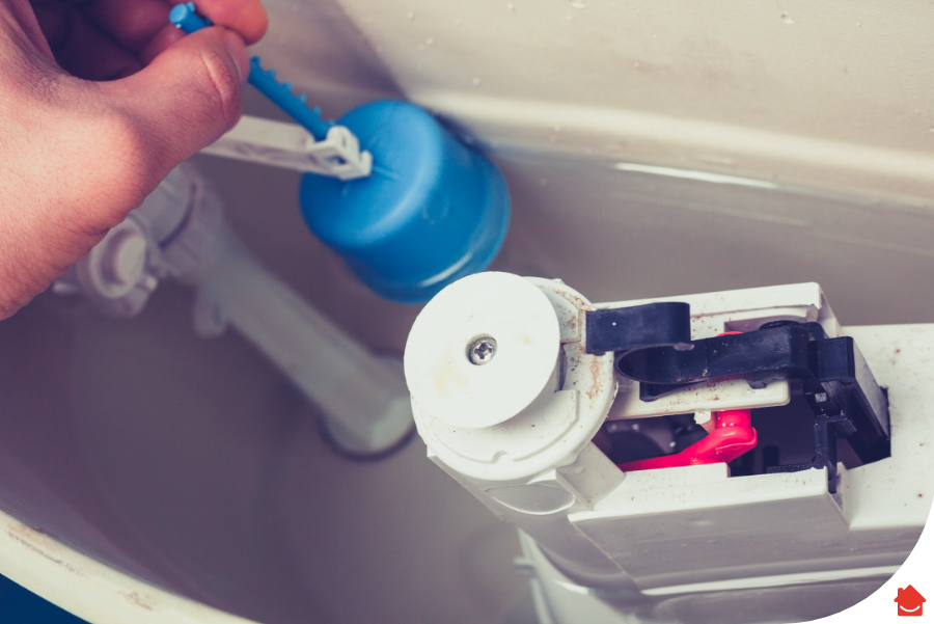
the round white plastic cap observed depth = 245 mm
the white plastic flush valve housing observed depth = 243 mm
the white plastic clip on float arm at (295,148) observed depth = 361 mm
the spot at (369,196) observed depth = 377 mm
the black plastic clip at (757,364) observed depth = 241 mm
